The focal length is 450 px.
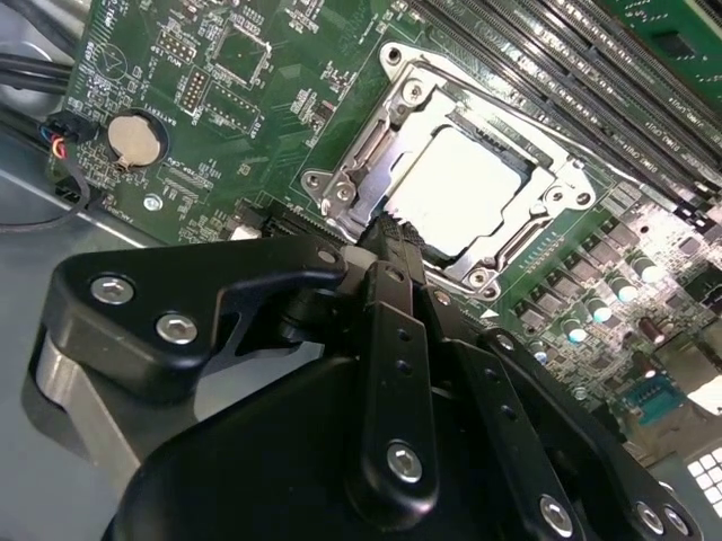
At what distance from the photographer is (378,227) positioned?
15.6cm

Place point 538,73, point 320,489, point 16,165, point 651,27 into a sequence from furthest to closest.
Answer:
1. point 16,165
2. point 538,73
3. point 651,27
4. point 320,489

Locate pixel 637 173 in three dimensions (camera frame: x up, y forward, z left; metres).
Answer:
(0.037, 0.169, -0.107)

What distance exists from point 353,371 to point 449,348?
2.7 cm

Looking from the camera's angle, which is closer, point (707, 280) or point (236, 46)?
point (236, 46)

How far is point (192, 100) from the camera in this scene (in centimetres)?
16.7

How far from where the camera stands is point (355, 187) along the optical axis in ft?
0.577

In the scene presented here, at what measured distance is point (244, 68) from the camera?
160 mm

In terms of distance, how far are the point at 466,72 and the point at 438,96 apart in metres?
0.013

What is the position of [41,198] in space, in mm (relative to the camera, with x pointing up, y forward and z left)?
(28, 179, 129)

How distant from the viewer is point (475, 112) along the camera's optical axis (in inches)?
6.37

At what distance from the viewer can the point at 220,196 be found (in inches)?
7.35

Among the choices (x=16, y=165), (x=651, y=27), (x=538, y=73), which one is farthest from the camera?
(x=16, y=165)

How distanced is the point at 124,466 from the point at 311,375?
32mm

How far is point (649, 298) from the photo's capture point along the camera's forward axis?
0.663 feet

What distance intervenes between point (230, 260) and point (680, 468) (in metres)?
0.231

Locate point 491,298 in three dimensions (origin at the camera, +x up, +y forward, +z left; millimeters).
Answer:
(-14, 205, -61)

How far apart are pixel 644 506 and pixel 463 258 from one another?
4.68 inches

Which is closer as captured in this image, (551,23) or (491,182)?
(551,23)

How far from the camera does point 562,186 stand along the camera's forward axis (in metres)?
0.173

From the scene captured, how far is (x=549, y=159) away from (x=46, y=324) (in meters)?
0.168

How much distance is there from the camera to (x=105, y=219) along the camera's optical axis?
191mm

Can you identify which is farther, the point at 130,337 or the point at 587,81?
the point at 587,81
